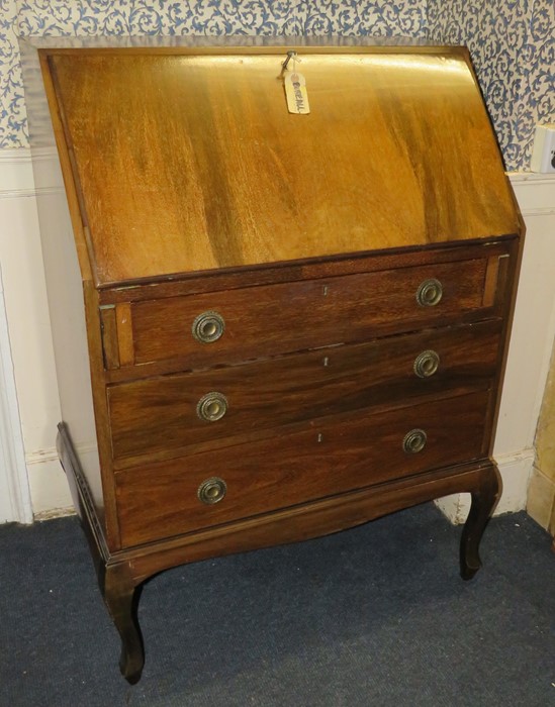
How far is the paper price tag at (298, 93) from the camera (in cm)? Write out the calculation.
Edge pixels: (292, 71), (299, 115)
True size ≈ 9.4 cm
Size in the image = √((299 − 292)² + (115 − 71)²) = 45 px
Focal length ≈ 730 px
Depth = focal length × true size / size in the image = 730 × 9.4 / 45 = 152.5 cm
